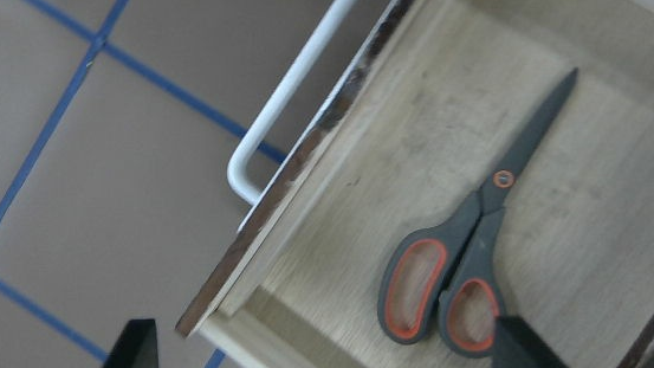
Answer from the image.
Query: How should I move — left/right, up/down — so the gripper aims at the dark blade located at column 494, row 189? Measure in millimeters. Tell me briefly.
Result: The offset is 120 mm right and 4 mm up.
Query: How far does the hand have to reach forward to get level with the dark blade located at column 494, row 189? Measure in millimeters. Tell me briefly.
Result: Approx. 177 mm.
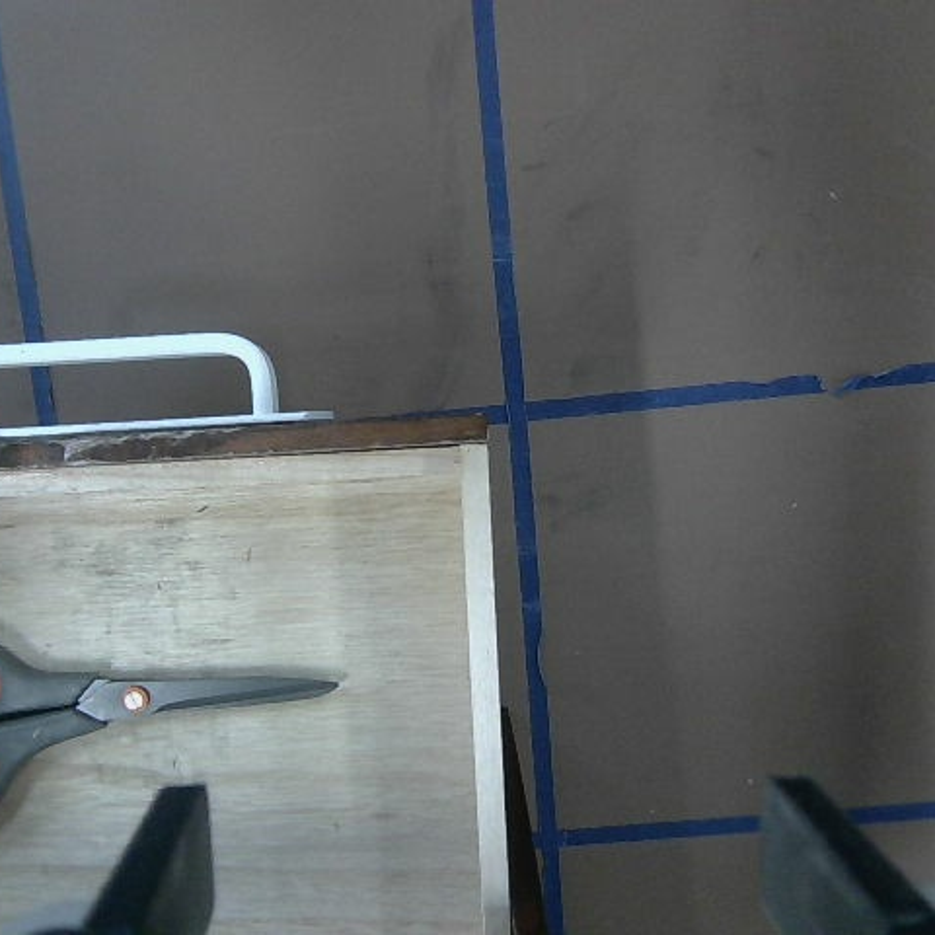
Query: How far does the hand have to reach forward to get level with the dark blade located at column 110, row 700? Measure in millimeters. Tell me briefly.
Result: Approx. 202 mm.
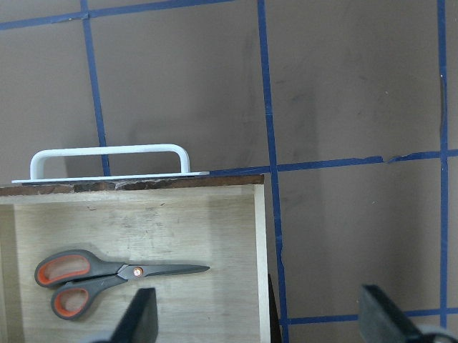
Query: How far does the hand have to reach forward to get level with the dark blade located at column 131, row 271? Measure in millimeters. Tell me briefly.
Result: Approx. 213 mm.
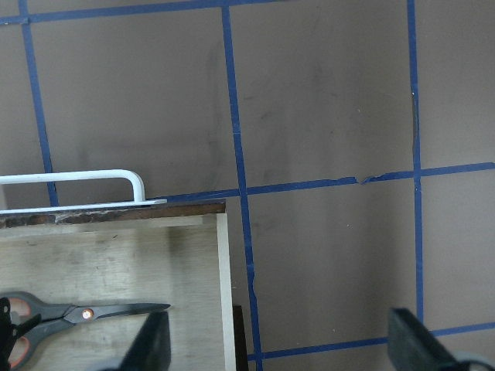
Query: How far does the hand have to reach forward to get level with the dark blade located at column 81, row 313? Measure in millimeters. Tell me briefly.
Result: Approx. 192 mm.
